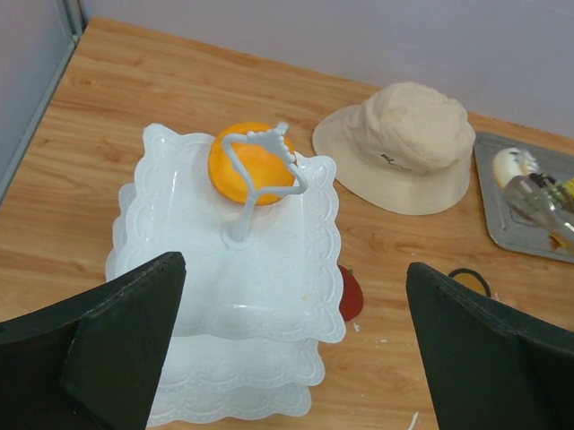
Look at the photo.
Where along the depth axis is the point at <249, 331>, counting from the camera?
24 cm
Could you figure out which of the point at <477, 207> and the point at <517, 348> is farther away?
The point at <477, 207>
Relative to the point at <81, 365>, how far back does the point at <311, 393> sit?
40 cm
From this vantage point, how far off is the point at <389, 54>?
70 cm
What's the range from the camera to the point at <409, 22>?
64 cm
